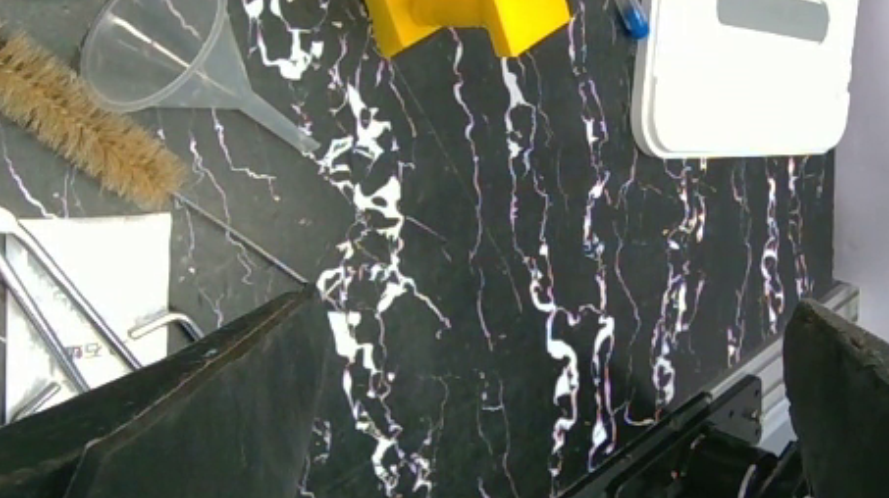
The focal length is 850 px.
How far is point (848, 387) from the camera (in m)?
0.112
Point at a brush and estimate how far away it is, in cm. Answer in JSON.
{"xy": [12, 75], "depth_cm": 28.2}
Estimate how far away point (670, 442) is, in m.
0.647
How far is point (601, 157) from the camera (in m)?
0.542
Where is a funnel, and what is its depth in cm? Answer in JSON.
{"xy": [157, 55], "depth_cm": 33.2}
